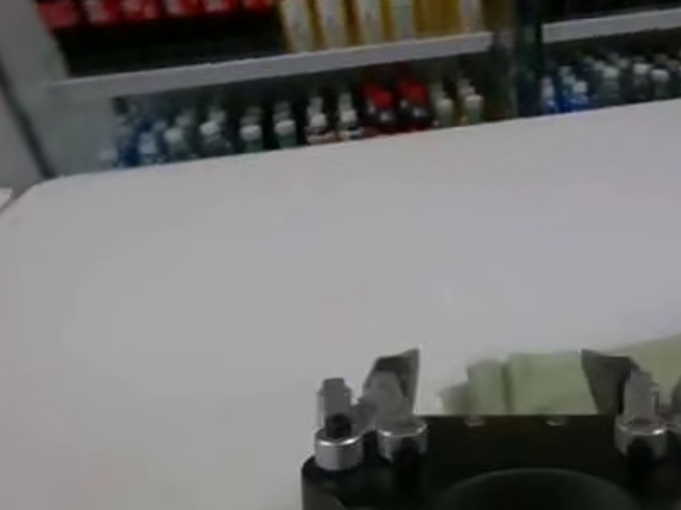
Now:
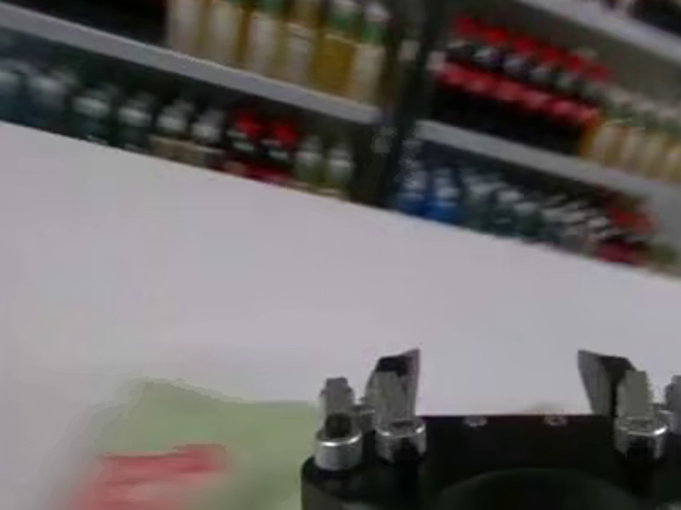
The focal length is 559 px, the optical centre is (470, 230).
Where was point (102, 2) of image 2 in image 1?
[223, 34]
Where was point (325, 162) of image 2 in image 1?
[458, 104]
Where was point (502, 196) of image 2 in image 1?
[637, 69]
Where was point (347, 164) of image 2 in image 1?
[478, 97]
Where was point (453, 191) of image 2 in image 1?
[584, 84]
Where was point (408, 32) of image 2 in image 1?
out of view
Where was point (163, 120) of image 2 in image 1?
[311, 121]
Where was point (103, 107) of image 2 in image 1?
[256, 128]
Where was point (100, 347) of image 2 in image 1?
[521, 294]
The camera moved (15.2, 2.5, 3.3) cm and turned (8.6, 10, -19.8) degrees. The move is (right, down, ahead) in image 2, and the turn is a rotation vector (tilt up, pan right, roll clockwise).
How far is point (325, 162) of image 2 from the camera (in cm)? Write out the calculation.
Same point in image 1: (458, 104)
Lens distortion: small
Without the rotation = (458, 104) rotated by (-8.6, -10, 19.8) degrees = (391, 174)
Parallax in x = 391 − 325 = 66 px
Pixels from centre = 391 − 470 = -79 px
Depth = (focal length × move right − pixels from centre × move ahead) ÷ parallax = (559 × 15.2 − (-79) × 3.3) ÷ 66 = (8496.8 − (-260.7)) ÷ 66 = 8757.5 ÷ 66 = 132.7 cm
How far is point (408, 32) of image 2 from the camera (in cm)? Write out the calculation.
Same point in image 1: out of view, so can't triangulate
Estimated depth ≈ 113.5 cm
